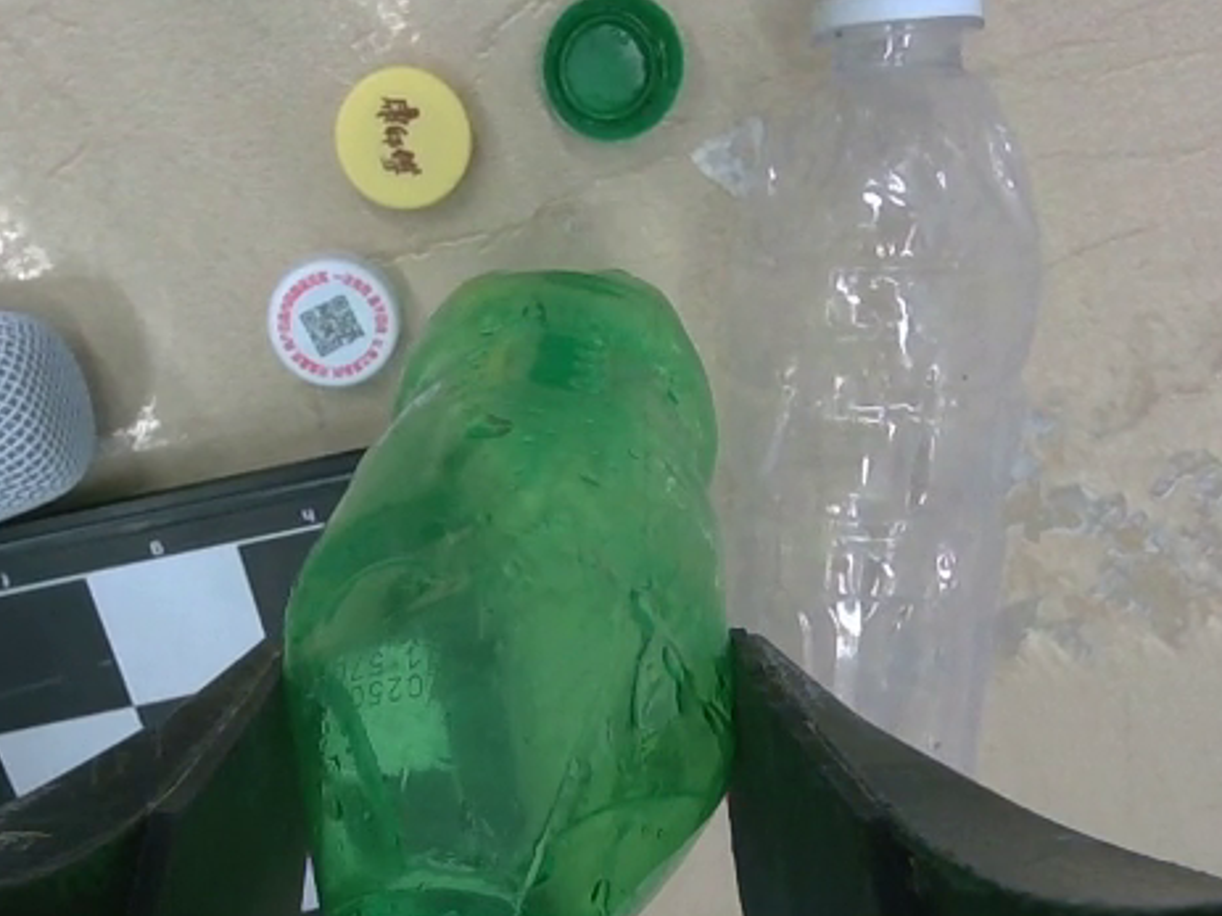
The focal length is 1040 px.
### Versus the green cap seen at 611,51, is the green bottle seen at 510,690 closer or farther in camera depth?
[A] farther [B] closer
[B] closer

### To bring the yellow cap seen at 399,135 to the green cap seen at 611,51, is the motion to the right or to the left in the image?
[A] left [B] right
[B] right

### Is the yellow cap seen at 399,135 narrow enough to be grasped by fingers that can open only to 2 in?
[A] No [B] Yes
[B] Yes

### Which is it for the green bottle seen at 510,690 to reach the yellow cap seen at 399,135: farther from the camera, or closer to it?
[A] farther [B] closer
[A] farther

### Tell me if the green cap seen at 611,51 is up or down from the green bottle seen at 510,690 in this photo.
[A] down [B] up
[B] up

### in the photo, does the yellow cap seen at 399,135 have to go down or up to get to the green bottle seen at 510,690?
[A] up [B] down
[B] down

